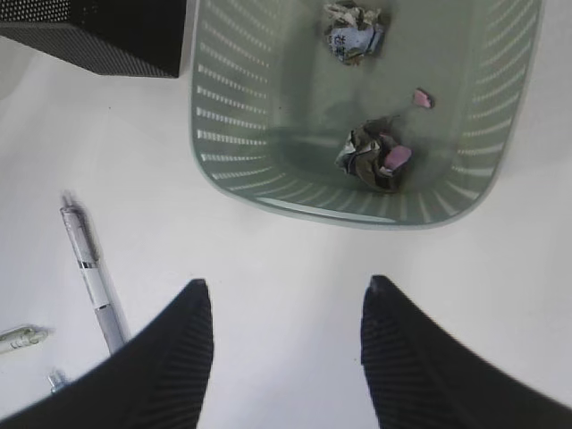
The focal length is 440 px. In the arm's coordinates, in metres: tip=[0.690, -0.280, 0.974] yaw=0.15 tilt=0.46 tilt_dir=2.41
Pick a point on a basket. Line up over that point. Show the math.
Basket: at (357, 210)
Going straight down, the gripper lands at: (357, 216)
Gap right in the image ~ 0.008 m
Gap up in the image ~ 0.010 m
Image right, in the arm's axes = (cos(yaw), sin(yaw)) = (cos(0.15), sin(0.15)) = (0.989, 0.149)
Image up, in the arm's axes = (-sin(yaw), cos(yaw)) = (-0.149, 0.989)
Move = gap right * image right + gap up * image up = 0.008 * (0.989, 0.149) + 0.010 * (-0.149, 0.989) = (0.006, 0.011) m
Target = tip + move = (0.690, -0.280) + (0.006, 0.011) = (0.696, -0.269) m
Length of the move = sqrt(0.006**2 + 0.011**2) = 0.013 m
Already lined up (within 0.02 m)? 0.013 < 0.02, so yes
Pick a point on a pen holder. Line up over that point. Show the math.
Pen holder: at (98, 30)
Going straight down, the gripper lands at: (357, 216)
Gap right in the image ~ -0.134 m
Gap up in the image ~ 0.107 m
Image right, in the arm's axes = (cos(yaw), sin(yaw)) = (cos(0.15), sin(0.15)) = (0.989, 0.149)
Image up, in the arm's axes = (-sin(yaw), cos(yaw)) = (-0.149, 0.989)
Move = gap right * image right + gap up * image up = -0.134 * (0.989, 0.149) + 0.107 * (-0.149, 0.989) = (-0.148, 0.086) m
Target = tip + move = (0.690, -0.280) + (-0.148, 0.086) = (0.542, -0.194) m
Length of the move = sqrt((-0.148)**2 + 0.086**2) = 0.171 m
Already lined up (within 0.02 m)? 0.171 >= 0.02, so no
